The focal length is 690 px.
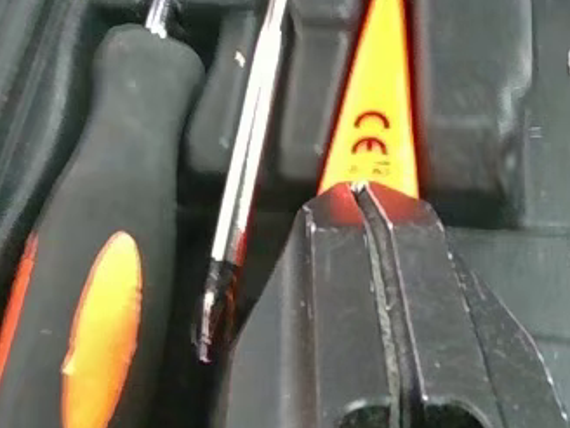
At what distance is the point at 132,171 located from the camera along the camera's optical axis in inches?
4.37

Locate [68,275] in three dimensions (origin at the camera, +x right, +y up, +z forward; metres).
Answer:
(-0.032, -0.009, 0.103)

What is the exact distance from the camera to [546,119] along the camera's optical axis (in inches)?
4.96

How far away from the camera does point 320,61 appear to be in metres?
0.119

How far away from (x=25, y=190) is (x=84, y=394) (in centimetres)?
3.6

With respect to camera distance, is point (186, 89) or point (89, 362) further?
point (186, 89)

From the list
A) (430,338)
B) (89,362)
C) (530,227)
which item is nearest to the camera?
(430,338)

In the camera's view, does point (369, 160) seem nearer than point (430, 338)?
No

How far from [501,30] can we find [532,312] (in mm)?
48

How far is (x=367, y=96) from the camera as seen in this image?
0.113 meters

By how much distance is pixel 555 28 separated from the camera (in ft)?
0.436

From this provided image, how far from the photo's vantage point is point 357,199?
0.123 metres

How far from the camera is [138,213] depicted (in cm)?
10.8

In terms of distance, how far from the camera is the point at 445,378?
6.7 cm

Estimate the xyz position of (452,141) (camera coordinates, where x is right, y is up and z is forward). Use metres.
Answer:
(0.027, 0.012, 0.109)

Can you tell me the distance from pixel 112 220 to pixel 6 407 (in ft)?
0.099

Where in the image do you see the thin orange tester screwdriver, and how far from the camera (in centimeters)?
(371, 100), 11.3 centimeters

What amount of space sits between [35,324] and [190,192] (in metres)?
0.033
